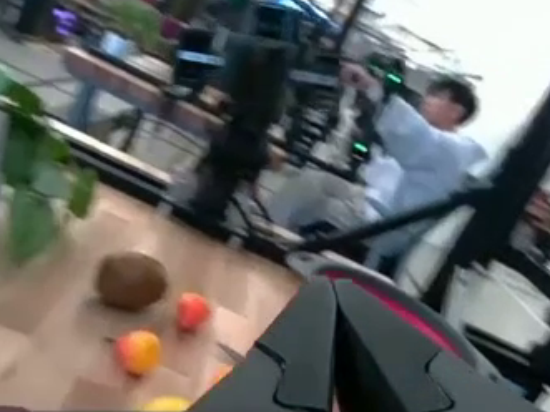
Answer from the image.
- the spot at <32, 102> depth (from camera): 17.6 inches
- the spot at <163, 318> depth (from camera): 18.1 inches
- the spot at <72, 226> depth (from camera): 21.4 inches
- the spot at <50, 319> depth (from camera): 15.4 inches
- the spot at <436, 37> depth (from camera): 135.4 inches
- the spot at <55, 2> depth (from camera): 154.3 inches
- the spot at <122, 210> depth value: 25.1 inches
